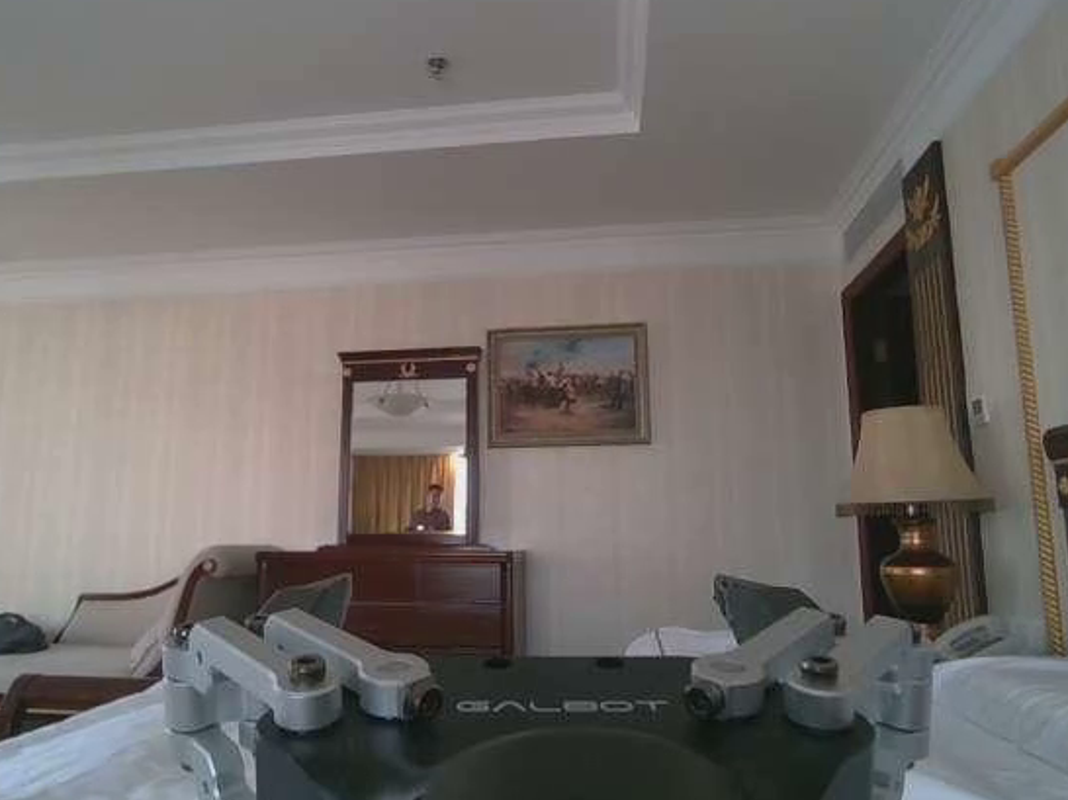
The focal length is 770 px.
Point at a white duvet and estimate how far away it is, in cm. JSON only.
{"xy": [87, 795], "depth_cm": 91.5}
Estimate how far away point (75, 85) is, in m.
2.807
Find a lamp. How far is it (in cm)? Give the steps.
Position in the image: (912, 472)
Edge pixels: (863, 415), (955, 578)
Size in pixels = √((955 − 863)² + (578 − 415)²) = 187 px
True size ≈ 53.2 cm
Distance = focal length × true size ÷ size in pixels = 770 × 53.2 ÷ 187 = 219.1 cm
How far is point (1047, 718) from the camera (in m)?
1.208
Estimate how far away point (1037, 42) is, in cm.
196.6
